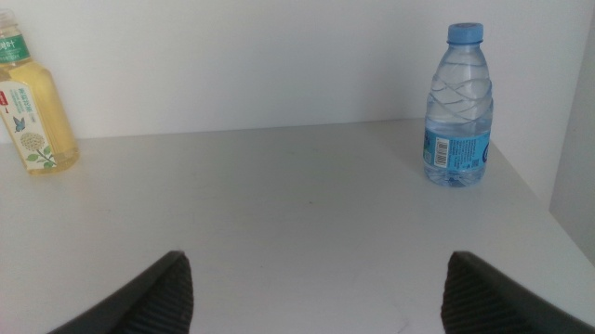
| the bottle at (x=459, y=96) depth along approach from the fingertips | 30.4 cm |
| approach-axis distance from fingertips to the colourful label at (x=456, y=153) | 30.2 cm |
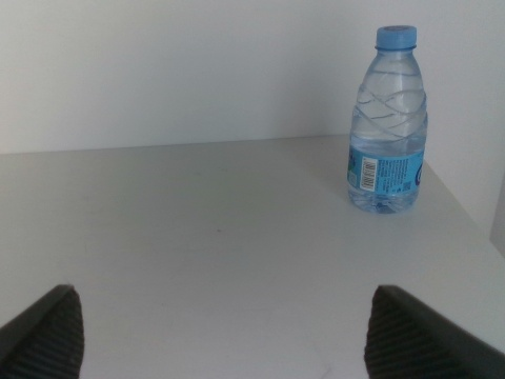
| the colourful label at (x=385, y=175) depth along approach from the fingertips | 29.9 cm |
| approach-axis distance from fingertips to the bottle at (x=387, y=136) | 30.1 cm |
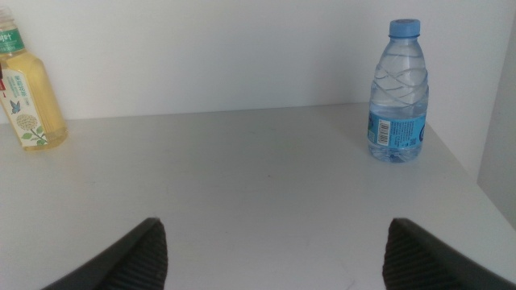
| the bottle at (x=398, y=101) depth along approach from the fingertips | 30.1 cm |
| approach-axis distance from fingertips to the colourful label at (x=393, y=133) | 30.0 cm |
